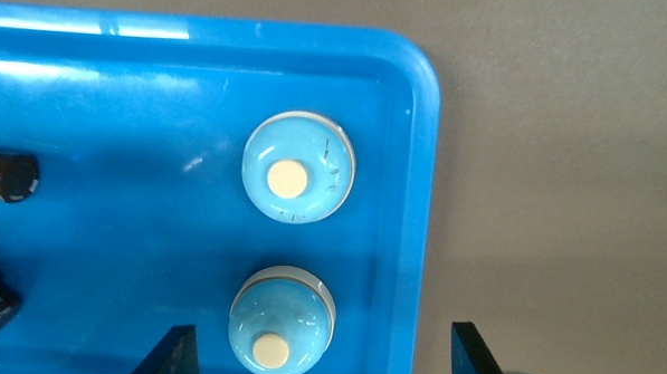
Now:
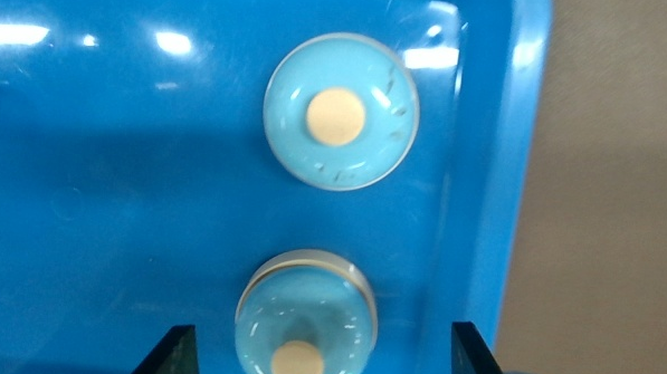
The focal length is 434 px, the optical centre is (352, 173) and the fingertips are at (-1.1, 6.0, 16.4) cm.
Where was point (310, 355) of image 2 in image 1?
[279, 344]
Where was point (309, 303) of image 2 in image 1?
[278, 307]
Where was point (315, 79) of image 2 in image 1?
[274, 152]
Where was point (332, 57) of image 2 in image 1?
[286, 135]
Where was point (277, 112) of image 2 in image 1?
[250, 173]
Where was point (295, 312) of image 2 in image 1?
[269, 313]
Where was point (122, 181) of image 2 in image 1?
[143, 220]
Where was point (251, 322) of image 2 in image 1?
[239, 321]
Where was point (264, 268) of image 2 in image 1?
[249, 280]
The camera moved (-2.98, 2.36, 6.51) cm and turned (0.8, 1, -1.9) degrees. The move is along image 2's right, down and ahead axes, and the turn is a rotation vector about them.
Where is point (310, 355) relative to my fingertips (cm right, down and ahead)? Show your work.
Match in image 1: (279, 344)
Lens distortion: small
Without the rotation = (279, 344) rotated by (-0.8, -1, 1.9) degrees = (265, 349)
Shift in x = 265 - 310 = -45 px
Pixels from centre = 265 - 352 = -87 px
Depth = (focal length * move right - pixels from centre * move ahead) / shift = (434 * (-2.98) - (-87) * 6.51) / (-45) = (-1293.32 - (-566.37)) / (-45) = -726.95 / (-45) = 16.2 cm
Right of the camera = (x - centre x) * depth / focal length = (310 - 352) * 16.2 / 434 = -1.6 cm
Down from the camera = (y - centre y) * depth / focal length = (355 - 173) * 16.2 / 434 = 6.8 cm
From the fingertips = (right, down, depth) - fingertips = (-1.6, 6.8, 16.2) - (-1.1, 6.0, 16.4) = (-0.5, 0.8, -0.2) cm
Between the fingers? yes
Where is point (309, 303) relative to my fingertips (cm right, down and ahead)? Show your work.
Match in image 1: (278, 307)
Lens distortion: small
Without the rotation = (278, 307) rotated by (-0.8, -1, 1.9) degrees = (265, 311)
Shift in x = 265 - 309 = -44 px
Pixels from centre = 265 - 352 = -87 px
Depth = (focal length * move right - pixels from centre * move ahead) / shift = (434 * (-2.98) - (-87) * 6.51) / (-44) = (-1293.32 - (-566.37)) / (-44) = -726.95 / (-44) = 16.5 cm
Right of the camera = (x - centre x) * depth / focal length = (309 - 352) * 16.5 / 434 = -1.6 cm
Down from the camera = (y - centre y) * depth / focal length = (303 - 173) * 16.5 / 434 = 4.9 cm
From the fingertips = (right, down, depth) - fingertips = (-1.6, 4.9, 16.5) - (-1.1, 6.0, 16.4) = (-0.5, -1.1, 0.1) cm
Between the fingers? yes
